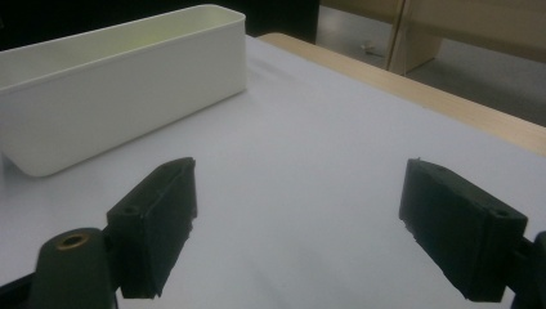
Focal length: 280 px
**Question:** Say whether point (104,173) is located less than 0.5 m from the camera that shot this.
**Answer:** Yes

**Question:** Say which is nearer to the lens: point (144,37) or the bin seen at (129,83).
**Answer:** bin seen at (129,83)

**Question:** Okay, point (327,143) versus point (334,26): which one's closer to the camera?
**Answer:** point (327,143)

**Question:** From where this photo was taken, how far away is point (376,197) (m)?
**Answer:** 0.246

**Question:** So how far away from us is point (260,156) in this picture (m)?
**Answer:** 0.292

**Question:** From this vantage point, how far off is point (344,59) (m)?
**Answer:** 0.512

